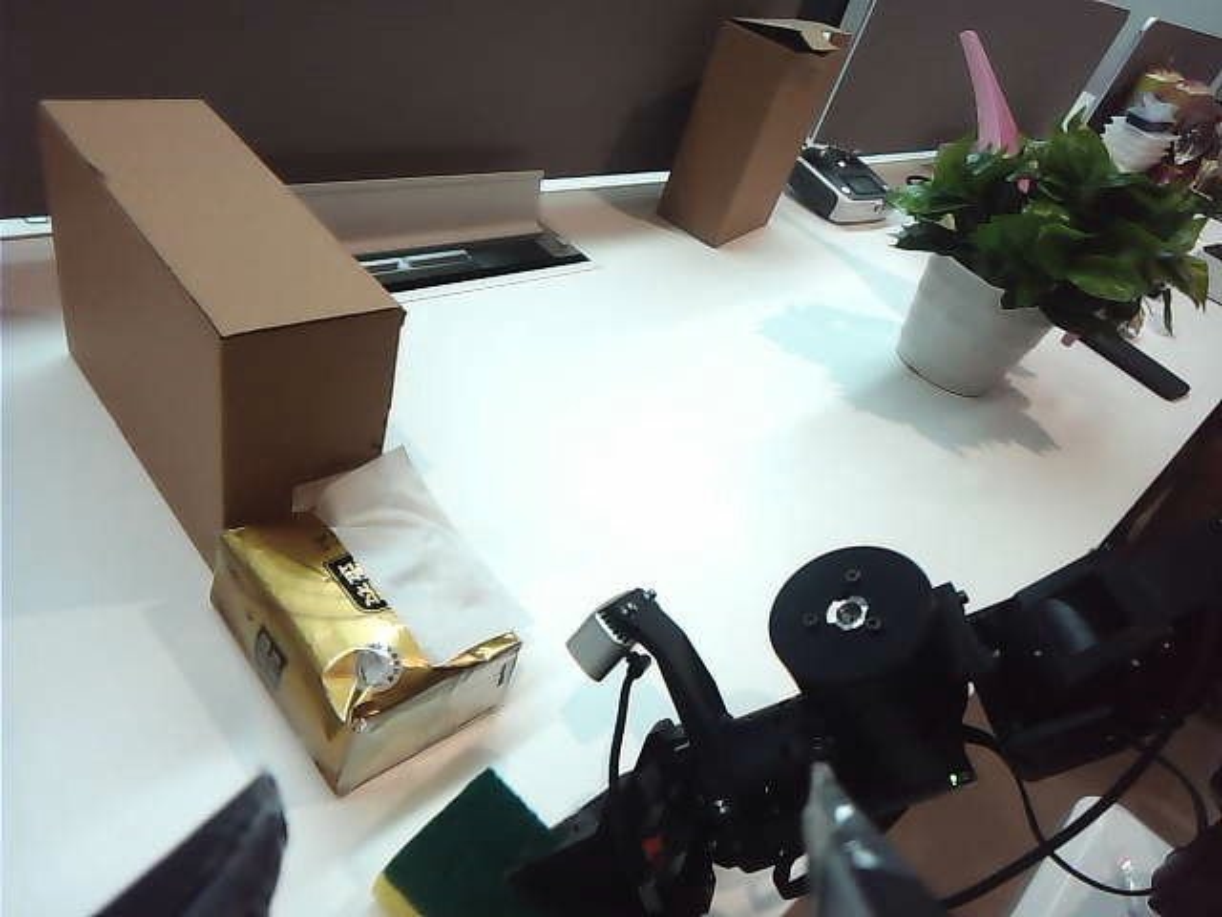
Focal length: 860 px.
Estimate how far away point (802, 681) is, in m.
0.319
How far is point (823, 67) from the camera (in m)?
1.017
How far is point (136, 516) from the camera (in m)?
0.504
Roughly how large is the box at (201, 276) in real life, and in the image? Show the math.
Real size ≈ 25.2 cm
Opposite edges: (88, 101), (328, 473)
Size in pixels = √((328 − 88)² + (473 − 101)²) = 443 px
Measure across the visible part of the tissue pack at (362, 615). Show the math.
Real size ≈ 13.9 cm
Opposite edges: (298, 515), (441, 739)
Size in pixels = √((441 − 298)² + (739 − 515)²) = 266 px
